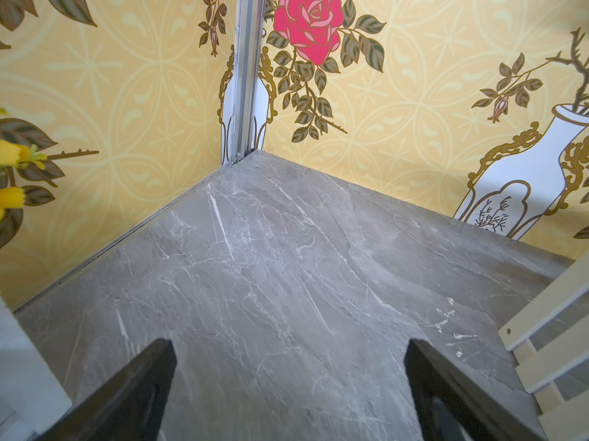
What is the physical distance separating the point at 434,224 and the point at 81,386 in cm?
49.5

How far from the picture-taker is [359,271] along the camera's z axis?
313 mm

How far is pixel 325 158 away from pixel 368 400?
0.42 m

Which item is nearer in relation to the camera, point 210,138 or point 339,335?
point 339,335

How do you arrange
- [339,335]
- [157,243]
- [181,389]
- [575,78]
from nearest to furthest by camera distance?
1. [181,389]
2. [339,335]
3. [157,243]
4. [575,78]

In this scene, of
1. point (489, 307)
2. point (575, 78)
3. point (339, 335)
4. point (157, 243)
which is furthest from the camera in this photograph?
point (575, 78)

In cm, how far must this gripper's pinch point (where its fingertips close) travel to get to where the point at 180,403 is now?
13.0

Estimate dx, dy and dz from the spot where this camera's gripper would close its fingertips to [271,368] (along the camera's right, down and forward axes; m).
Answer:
(-0.016, 0.066, 0.108)

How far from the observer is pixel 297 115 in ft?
1.66

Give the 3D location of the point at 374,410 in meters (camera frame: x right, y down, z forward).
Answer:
(0.062, 0.139, 0.198)

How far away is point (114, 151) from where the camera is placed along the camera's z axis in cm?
27.8

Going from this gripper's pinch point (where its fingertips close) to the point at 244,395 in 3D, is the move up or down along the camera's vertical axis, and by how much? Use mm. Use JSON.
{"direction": "down", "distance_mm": 74}

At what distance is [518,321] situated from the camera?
267 millimetres

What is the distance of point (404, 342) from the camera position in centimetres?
25.1

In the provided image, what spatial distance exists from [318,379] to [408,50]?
0.46m

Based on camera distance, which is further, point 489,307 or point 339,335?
point 489,307

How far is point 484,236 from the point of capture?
452mm

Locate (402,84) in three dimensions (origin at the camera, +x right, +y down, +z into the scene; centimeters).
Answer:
(18.9, -22.3, 43.1)

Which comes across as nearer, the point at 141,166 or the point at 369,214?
the point at 141,166

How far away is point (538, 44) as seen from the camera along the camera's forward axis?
363 mm

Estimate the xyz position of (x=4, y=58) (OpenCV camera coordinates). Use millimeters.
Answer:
(-213, -112, 170)

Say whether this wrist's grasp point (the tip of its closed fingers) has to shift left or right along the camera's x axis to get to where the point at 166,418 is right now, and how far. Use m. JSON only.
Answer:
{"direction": "left", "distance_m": 0.083}

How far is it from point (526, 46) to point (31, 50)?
58.9 centimetres

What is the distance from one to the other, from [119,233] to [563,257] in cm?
72.8

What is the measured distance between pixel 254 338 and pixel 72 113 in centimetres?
26.2

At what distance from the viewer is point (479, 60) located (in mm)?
389

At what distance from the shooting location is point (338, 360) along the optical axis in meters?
0.22
